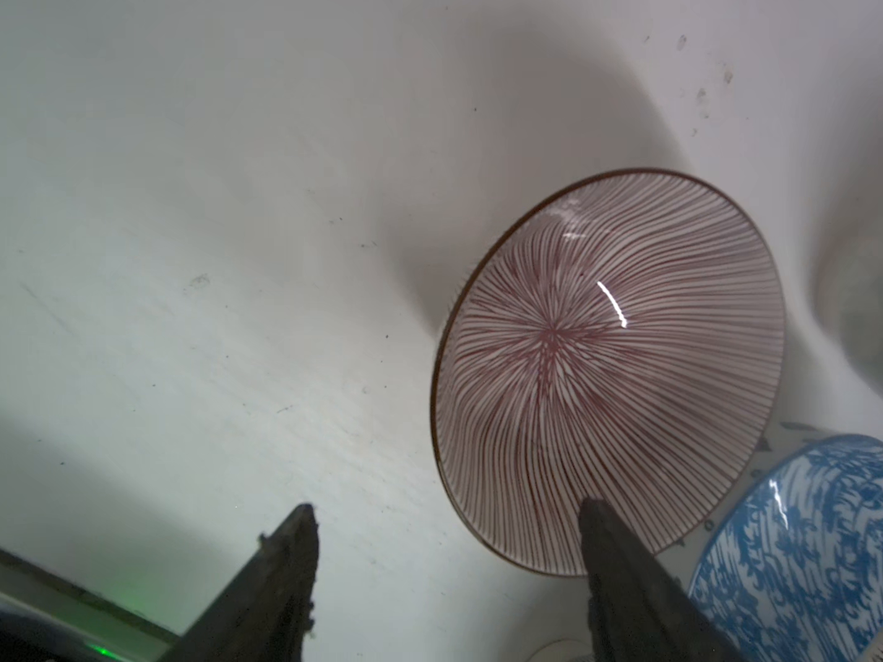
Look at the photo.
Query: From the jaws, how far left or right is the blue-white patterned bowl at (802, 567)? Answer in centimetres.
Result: 16.6 centimetres right.
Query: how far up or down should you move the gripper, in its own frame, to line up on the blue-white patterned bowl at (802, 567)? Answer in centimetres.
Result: 11.4 centimetres down.
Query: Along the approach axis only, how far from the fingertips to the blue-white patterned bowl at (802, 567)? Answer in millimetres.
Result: 58 millimetres.
